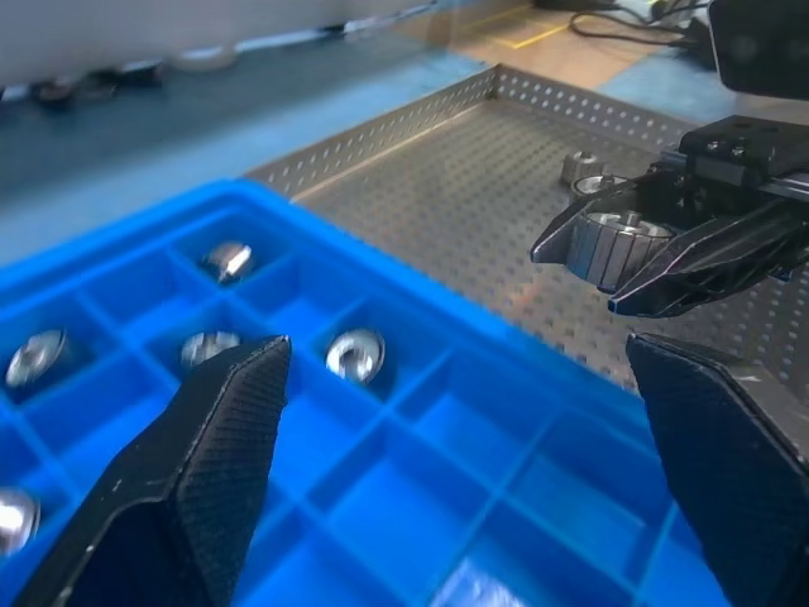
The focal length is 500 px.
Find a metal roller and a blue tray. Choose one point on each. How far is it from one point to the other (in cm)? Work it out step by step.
Metal roller: pixel (613, 245), depth ≈ 16.9 cm
Blue tray: pixel (473, 498), depth ≈ 19.7 cm
Gap in the image plane ≈ 10.7 cm
Depth gap = 19.7 - 16.9 = 2.8 cm
Distance = sqrt(gap in the image plane^2 + depth gap^2) = sqrt(10.7^2 + 2.8^2) = 11.1 cm
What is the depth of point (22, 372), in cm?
22.9
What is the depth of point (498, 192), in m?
0.43
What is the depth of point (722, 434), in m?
0.07
